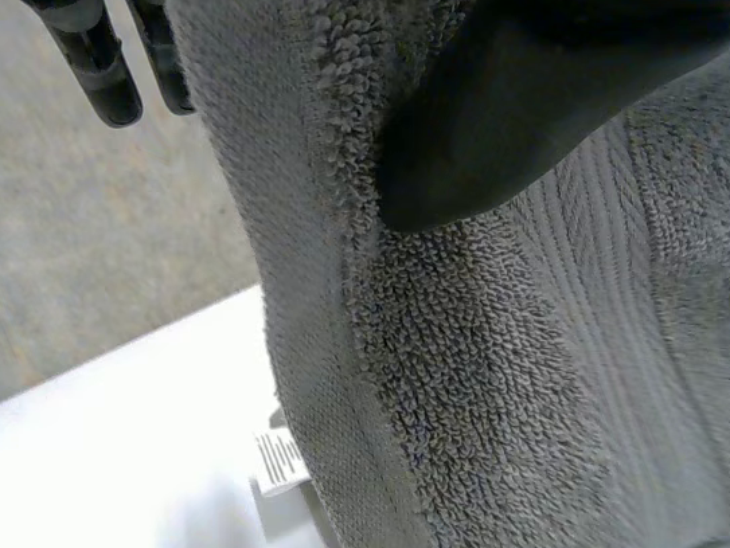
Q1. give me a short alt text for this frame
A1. Close-up of a gray terry towel beside black gripper parts, with a white surface and a mottled floor behind it.

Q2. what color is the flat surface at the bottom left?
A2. It's white.

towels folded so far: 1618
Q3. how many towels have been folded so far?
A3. 1618 towels

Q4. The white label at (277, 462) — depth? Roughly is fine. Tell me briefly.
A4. That's 29 centimeters.

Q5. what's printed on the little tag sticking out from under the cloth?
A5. dark barcode-like stripes

